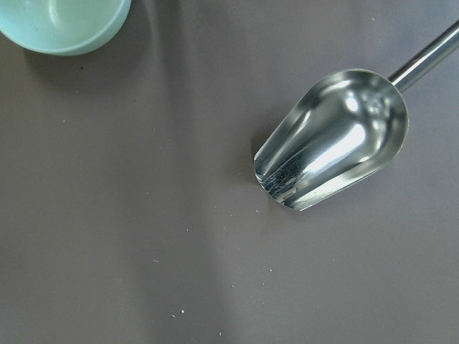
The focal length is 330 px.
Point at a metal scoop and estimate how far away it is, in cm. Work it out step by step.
Location: (333, 140)
Opposite edges: (341, 71), (391, 159)
Span in pixels = sqrt((391 - 341)**2 + (159 - 71)**2) = 101 px
Real span ~ 9.1 cm
Depth = focal length * real span / span in pixels = 330 * 9.1 / 101 = 29.7 cm
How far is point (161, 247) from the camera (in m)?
0.345
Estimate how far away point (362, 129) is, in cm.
30.5
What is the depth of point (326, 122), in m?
0.308
